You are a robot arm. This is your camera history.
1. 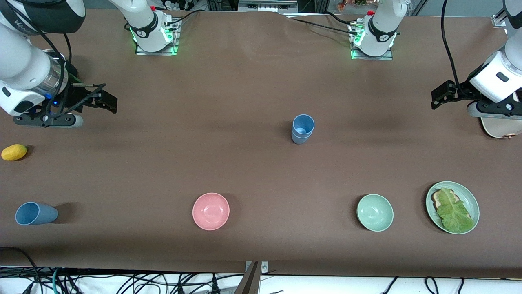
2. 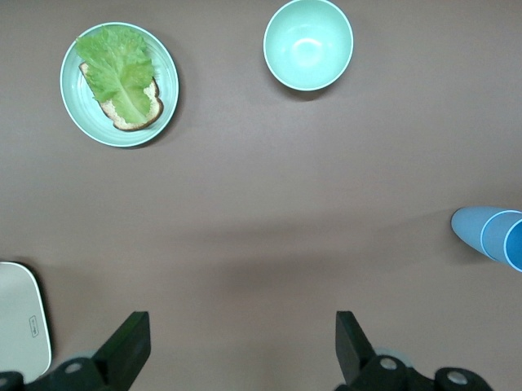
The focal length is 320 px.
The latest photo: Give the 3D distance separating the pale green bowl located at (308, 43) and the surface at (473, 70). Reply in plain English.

The estimated distance from the surface at (473, 70) to the pale green bowl located at (308, 43) is 273 millimeters.

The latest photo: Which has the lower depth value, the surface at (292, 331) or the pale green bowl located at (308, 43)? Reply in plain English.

Of the surface at (292, 331) and the pale green bowl located at (308, 43), the one in front from the camera's view is the pale green bowl located at (308, 43).

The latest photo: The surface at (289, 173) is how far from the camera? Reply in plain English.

From where the picture was taken, the surface at (289, 173) is about 548 millimeters away.

